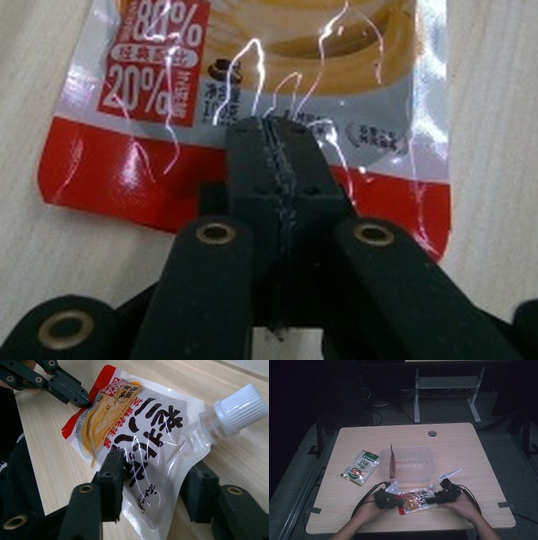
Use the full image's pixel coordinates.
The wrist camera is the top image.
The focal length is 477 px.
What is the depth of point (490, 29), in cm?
13.4
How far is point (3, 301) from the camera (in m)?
0.102
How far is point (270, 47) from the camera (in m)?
0.111
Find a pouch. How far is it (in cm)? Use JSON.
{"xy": [274, 29], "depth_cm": 11.1}
